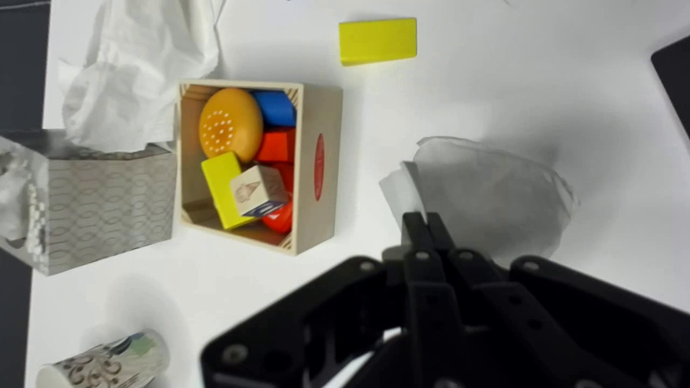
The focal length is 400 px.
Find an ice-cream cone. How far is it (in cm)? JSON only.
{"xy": [247, 192], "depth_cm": 29.9}
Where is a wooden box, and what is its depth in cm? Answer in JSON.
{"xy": [322, 223], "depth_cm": 34.0}
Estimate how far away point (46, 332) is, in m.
0.633
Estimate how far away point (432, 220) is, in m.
0.157
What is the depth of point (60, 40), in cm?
50.2
